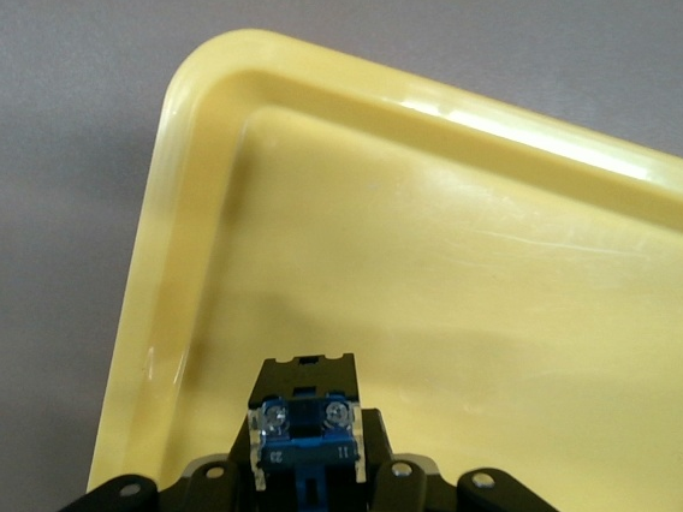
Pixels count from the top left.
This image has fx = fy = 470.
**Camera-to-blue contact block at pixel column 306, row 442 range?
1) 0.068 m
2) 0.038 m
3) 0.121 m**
3

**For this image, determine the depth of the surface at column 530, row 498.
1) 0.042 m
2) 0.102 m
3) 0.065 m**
2

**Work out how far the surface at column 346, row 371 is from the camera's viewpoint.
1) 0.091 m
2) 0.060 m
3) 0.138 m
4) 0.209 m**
3

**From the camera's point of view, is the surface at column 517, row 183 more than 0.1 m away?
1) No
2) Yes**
2

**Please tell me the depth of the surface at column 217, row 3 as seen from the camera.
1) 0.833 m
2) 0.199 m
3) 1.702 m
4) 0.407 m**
2

